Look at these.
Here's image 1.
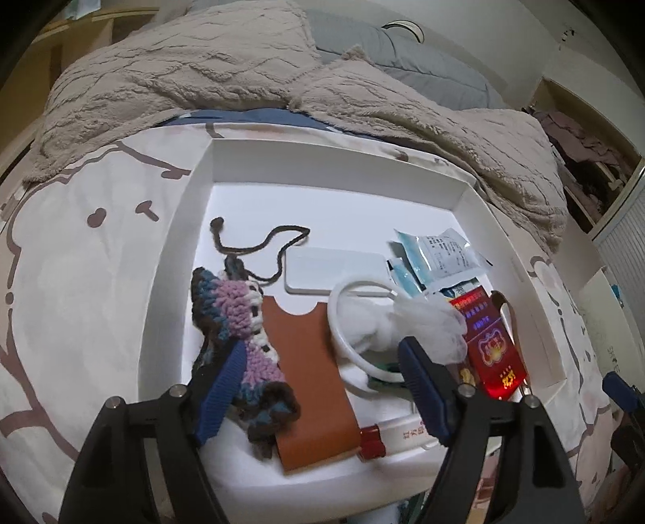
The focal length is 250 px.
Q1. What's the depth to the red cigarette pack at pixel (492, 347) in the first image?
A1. 14 cm

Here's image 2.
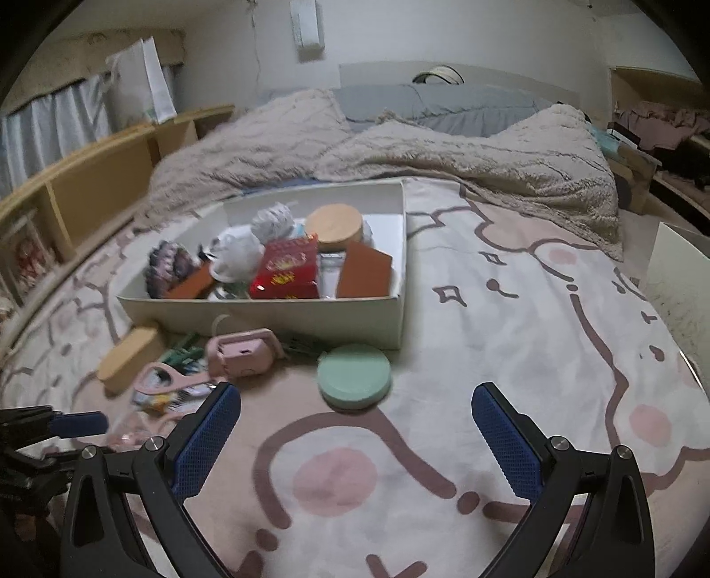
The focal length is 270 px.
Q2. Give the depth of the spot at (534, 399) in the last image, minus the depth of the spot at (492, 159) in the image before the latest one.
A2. -20 cm

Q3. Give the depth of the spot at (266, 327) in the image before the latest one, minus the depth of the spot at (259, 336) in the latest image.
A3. -3 cm

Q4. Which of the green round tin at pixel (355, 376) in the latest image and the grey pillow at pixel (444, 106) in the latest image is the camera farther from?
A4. the grey pillow

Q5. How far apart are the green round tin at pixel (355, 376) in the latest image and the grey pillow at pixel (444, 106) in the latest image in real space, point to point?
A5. 89 cm

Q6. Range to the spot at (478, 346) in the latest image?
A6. 19 cm

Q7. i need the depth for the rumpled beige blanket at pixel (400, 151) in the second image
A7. 48 cm

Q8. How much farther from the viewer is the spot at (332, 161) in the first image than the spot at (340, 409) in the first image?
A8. 11 cm

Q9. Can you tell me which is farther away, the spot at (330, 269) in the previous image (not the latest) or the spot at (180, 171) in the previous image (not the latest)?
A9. the spot at (180, 171) in the previous image (not the latest)

